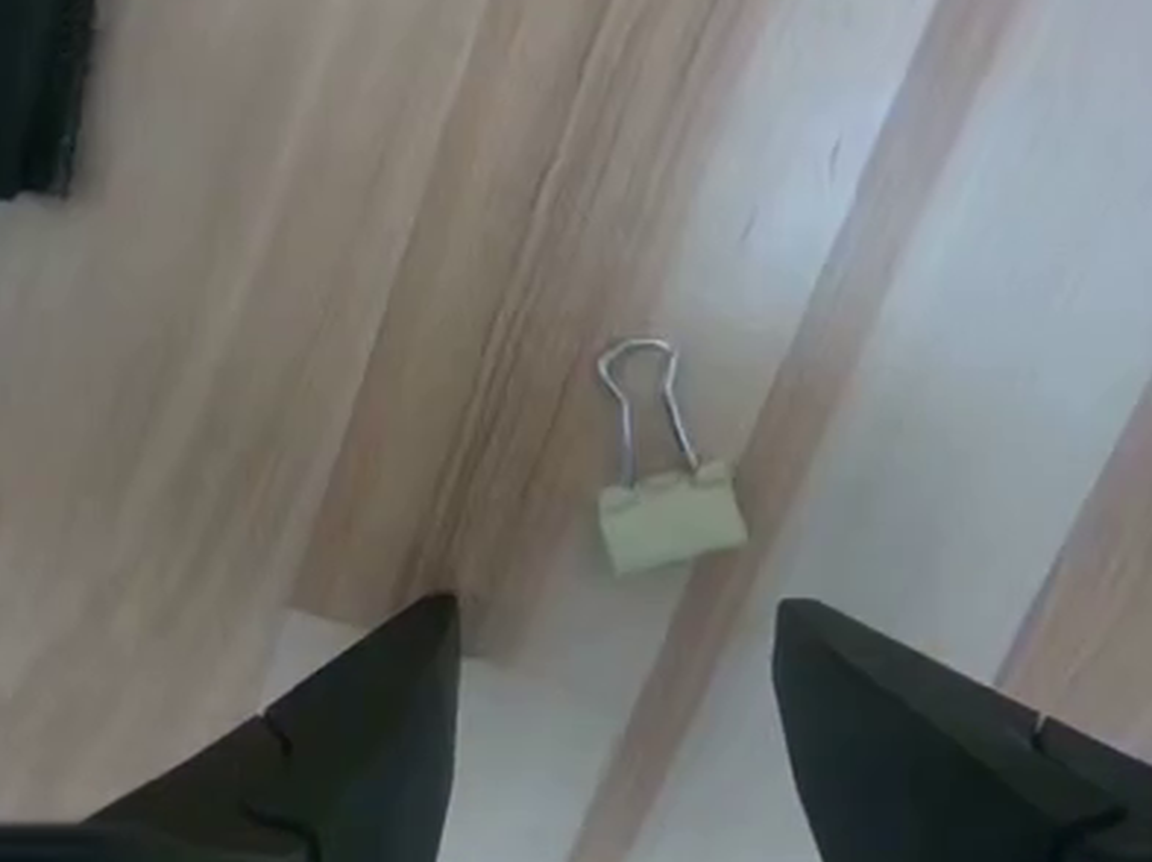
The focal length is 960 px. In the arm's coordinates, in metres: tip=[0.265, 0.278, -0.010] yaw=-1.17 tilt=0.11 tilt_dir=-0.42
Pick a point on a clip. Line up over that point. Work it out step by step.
Clip: at (666, 508)
Going straight down, the gripper lands at: (622, 629)
Offset right in the picture ~ 0.005 m
Offset up in the picture ~ 0.014 m
Picture right, in the arm's axes = (cos(yaw), sin(yaw)) = (cos(-1.17), sin(-1.17)) = (0.390, -0.921)
Picture up, in the arm's axes = (-sin(yaw), cos(yaw)) = (0.921, 0.390)
Move = offset right * picture right + offset up * picture up = 0.005 * (0.390, -0.921) + 0.014 * (0.921, 0.390) = (0.015, 0.001) m
Goal = tip + move = (0.265, 0.278) + (0.015, 0.001) = (0.280, 0.279) m
Length of the move = sqrt(0.015**2 + 0.001**2) = 0.015 m
Lined up before the move (within 0.02 m)? 0.015 < 0.02, so yes
